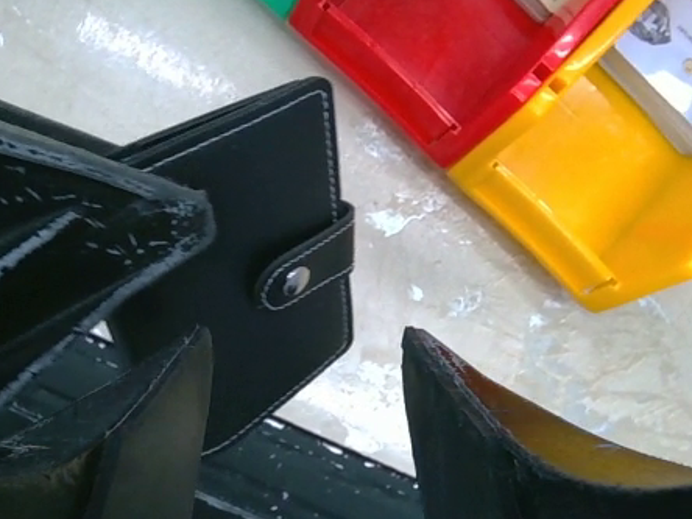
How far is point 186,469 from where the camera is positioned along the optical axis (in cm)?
11.5

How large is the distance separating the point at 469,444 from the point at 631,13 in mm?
273

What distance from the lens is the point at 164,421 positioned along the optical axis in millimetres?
99

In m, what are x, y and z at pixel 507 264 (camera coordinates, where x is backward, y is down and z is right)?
(-0.383, 0.003, 0.099)

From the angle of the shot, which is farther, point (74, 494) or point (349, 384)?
point (349, 384)

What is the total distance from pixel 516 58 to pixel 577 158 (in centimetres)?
7.0

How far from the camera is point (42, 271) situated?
0.374ft

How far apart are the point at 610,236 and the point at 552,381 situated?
3.78 inches

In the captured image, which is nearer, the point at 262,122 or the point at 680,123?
the point at 262,122

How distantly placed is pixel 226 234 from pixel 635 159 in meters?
0.306

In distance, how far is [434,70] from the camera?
0.367 m

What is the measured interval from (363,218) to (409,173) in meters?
0.039

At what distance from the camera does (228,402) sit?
183 mm

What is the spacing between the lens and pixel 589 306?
0.354 meters

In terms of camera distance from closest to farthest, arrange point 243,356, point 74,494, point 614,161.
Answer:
point 74,494, point 243,356, point 614,161

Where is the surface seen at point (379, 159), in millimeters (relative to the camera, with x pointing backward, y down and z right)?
(-373, -60, 20)

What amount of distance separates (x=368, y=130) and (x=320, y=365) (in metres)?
0.198

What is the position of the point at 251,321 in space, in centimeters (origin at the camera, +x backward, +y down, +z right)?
(-17.8, 1.8, -2.8)

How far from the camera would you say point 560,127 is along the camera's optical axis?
0.373 meters

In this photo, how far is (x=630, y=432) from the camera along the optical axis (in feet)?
1.299

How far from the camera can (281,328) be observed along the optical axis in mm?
188

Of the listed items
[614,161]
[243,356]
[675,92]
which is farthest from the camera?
[614,161]
